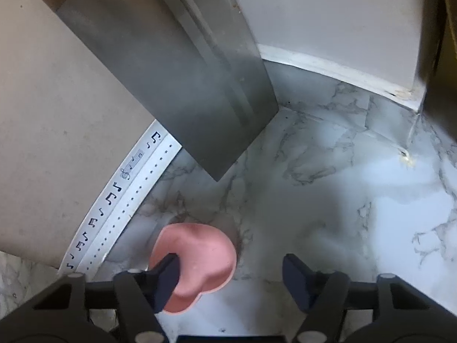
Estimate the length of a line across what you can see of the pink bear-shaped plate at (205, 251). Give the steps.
Physical span ~ 5.8 cm
Opposite edges: (179, 223), (204, 293)
Apparent span = sqrt((204 - 179)**2 + (293 - 223)**2) = 74 px
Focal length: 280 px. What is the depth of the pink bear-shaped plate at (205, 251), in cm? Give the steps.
Distance = focal length * physical span / apparent span = 280 * 5.8 / 74 = 21.9 cm
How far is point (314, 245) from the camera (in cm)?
19.4
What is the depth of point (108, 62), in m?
0.13
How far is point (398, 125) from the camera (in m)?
0.17
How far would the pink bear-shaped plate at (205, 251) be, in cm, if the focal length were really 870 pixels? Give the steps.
Distance = focal length * physical span / apparent span = 870 * 5.8 / 74 = 68.2 cm
